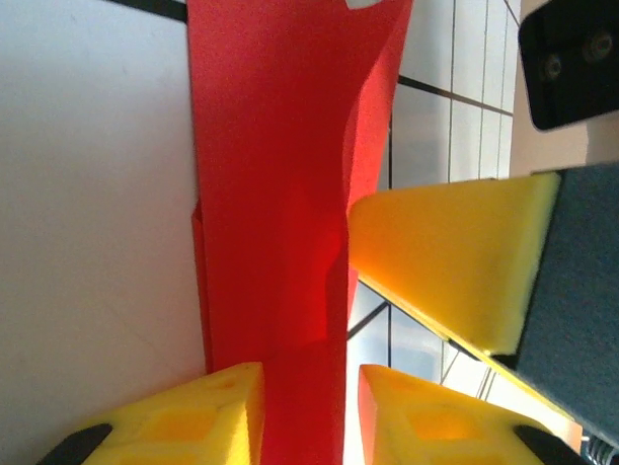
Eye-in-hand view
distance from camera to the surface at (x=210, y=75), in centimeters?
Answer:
8.6 centimeters
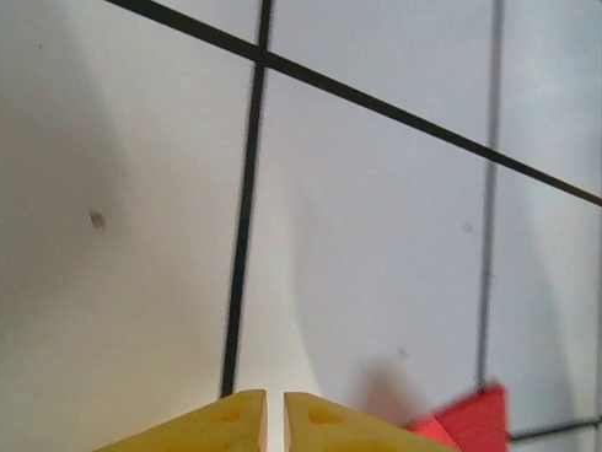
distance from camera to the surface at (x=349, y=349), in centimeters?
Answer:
12.8 centimeters
